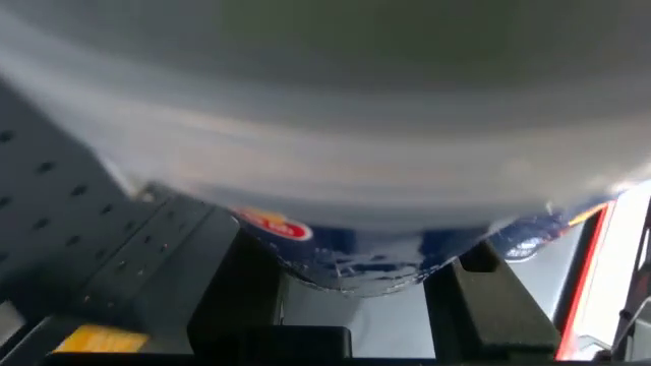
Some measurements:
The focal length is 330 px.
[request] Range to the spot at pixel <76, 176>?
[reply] 18.8 cm
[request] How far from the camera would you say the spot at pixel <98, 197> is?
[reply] 20.5 cm
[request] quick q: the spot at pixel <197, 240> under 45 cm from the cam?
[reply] Yep
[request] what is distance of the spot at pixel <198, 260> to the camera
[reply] 29.4 cm
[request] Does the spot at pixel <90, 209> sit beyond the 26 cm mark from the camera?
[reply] Nope
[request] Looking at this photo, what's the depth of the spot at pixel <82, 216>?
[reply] 20.1 cm
